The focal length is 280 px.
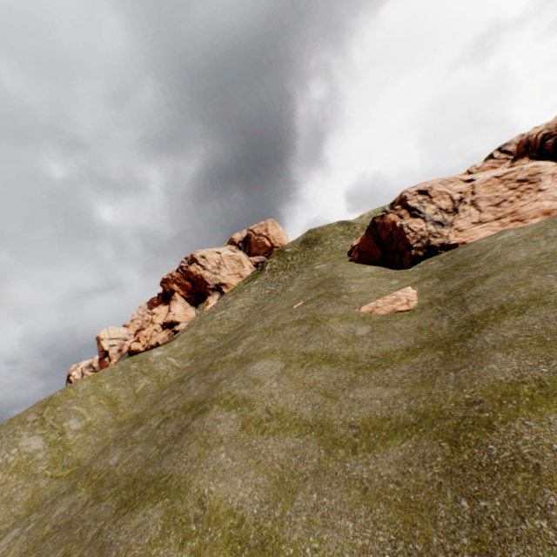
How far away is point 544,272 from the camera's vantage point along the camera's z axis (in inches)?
333

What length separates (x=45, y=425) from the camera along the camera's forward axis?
54.1ft

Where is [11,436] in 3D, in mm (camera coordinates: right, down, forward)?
(-14824, 8778, 15477)

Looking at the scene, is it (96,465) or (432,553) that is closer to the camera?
(432,553)

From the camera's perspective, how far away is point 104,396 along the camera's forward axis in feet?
62.5

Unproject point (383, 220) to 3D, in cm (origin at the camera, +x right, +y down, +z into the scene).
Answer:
(896, -494, 2378)

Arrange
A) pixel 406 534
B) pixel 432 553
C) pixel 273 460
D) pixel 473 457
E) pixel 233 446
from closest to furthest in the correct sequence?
1. pixel 432 553
2. pixel 406 534
3. pixel 473 457
4. pixel 273 460
5. pixel 233 446

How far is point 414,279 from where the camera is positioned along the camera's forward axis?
51.3 feet

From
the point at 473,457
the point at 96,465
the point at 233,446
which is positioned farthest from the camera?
the point at 96,465

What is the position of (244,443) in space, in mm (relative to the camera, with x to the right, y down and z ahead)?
(-1042, 5001, 8445)

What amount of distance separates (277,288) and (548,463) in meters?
31.1

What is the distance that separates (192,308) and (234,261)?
450 inches

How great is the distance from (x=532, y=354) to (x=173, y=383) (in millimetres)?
19041

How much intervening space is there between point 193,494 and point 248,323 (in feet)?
53.1

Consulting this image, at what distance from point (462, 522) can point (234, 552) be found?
14.1 ft

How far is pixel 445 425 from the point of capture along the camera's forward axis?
5.84m

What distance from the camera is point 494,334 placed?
716cm

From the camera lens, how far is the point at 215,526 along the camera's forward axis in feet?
20.4

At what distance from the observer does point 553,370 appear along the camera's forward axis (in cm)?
538

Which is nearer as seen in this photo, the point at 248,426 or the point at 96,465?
the point at 248,426

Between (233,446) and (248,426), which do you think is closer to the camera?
(233,446)

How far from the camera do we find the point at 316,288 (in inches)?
853

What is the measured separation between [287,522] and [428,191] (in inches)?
931
